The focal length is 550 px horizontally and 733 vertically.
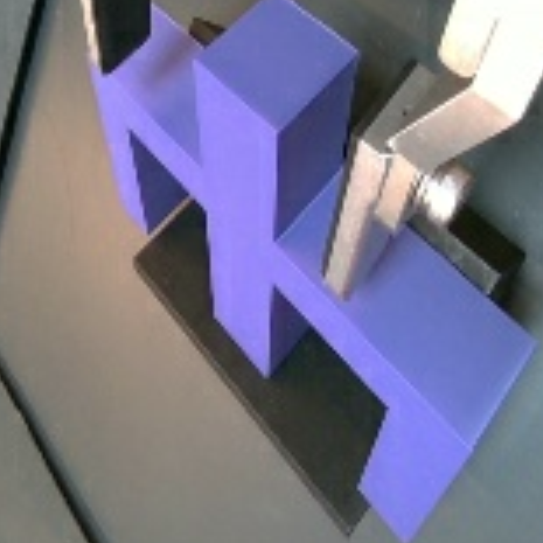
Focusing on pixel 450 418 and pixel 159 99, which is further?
pixel 159 99

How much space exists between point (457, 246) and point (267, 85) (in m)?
0.06

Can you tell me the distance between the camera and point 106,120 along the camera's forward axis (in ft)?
0.68

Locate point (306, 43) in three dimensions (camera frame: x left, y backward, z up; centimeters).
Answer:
(-0.9, -14.2, 4.4)

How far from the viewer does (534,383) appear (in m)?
0.19

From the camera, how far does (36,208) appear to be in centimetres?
32.4

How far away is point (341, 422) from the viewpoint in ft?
0.68

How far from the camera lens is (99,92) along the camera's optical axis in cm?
20.0

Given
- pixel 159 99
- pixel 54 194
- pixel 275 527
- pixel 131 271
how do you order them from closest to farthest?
pixel 159 99 < pixel 275 527 < pixel 131 271 < pixel 54 194

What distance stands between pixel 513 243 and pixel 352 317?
7.8cm

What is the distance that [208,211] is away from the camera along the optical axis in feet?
0.58

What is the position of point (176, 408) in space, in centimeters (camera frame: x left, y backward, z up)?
(4.8, -27.6, -5.2)

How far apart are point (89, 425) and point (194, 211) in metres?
0.13

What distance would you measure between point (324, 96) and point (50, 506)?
270 mm

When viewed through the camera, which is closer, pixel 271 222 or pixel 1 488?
pixel 271 222

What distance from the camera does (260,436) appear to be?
0.823 ft

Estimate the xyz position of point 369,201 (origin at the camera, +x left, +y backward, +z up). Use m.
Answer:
(-0.021, -0.124, 0.012)

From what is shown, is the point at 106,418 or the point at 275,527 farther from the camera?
the point at 106,418

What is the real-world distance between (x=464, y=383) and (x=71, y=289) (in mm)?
238

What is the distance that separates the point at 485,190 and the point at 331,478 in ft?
0.30

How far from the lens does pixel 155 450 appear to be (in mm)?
286

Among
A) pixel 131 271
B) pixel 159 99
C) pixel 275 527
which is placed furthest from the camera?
pixel 131 271

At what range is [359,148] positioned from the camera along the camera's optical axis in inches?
4.72
